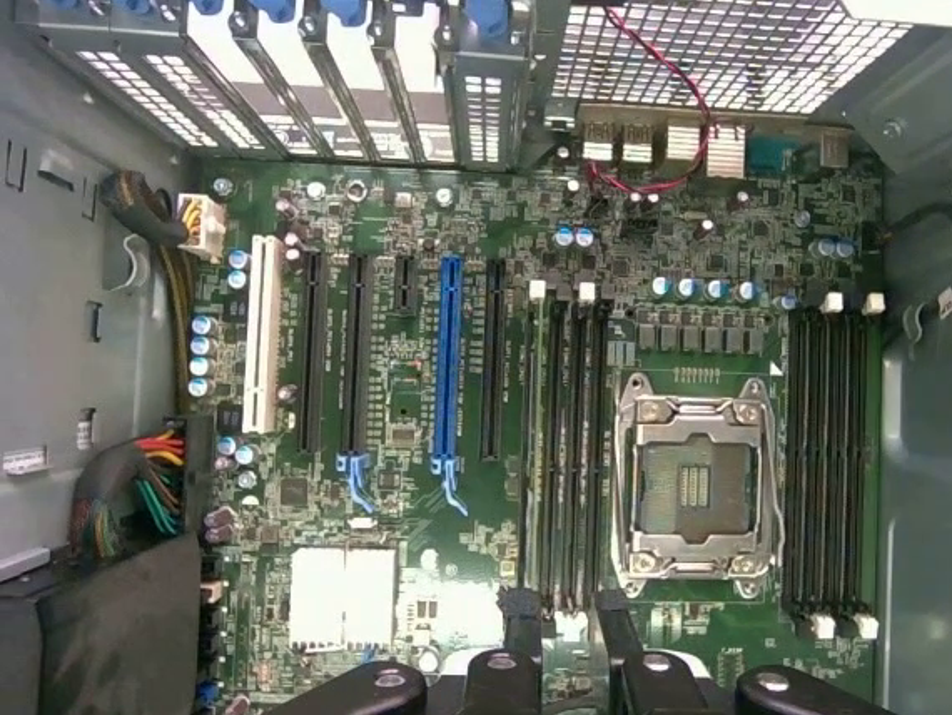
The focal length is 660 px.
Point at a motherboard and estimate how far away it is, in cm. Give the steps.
Position in the image: (476, 383)
Endpoints: (219, 446), (876, 443)
Size in the image = √((876 − 219)² + (446 − 443)²) = 657 px
Real size ≈ 30.4 cm
Distance from the camera = focal length × real size / size in the image = 660 × 30.4 / 657 = 30.5 cm
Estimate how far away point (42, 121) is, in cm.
20.6
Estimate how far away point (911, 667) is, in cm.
29.0
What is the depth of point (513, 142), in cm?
27.3
